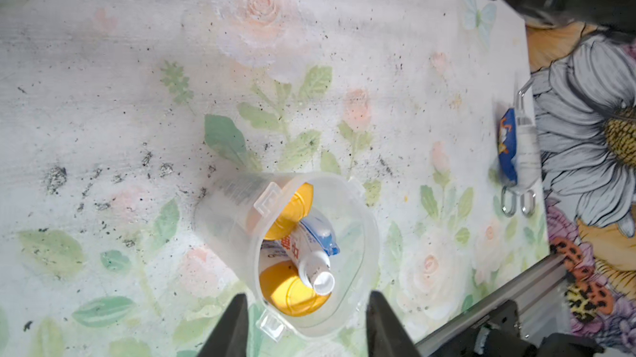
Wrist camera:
- the tube at (311, 255) fingertip range: 6.9 cm
